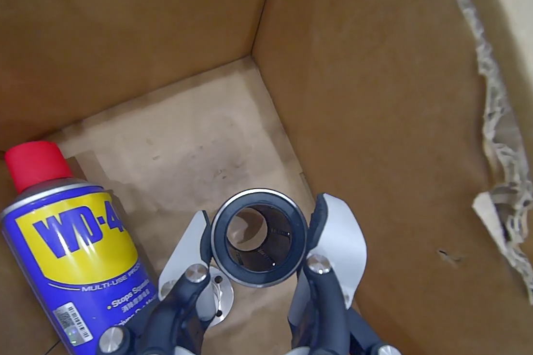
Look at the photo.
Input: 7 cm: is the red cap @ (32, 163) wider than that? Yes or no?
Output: no
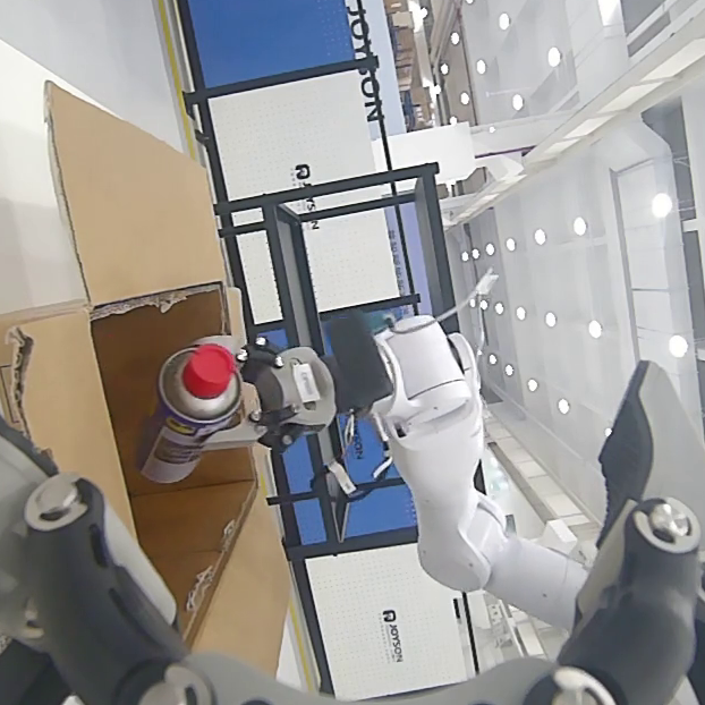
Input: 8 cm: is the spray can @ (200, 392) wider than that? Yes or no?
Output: no
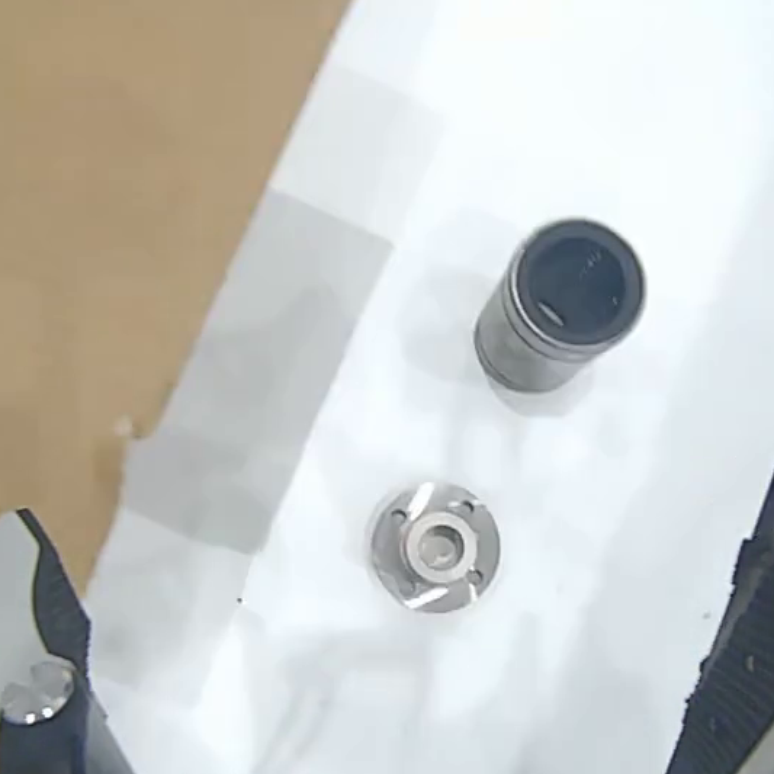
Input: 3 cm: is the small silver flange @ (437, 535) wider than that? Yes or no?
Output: yes
